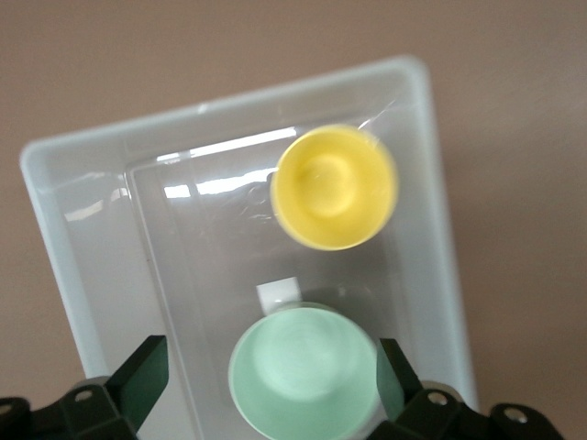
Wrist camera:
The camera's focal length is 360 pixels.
Q1. Would the cup at column 335, row 178 go between two walls 60 mm apart?
A1. No

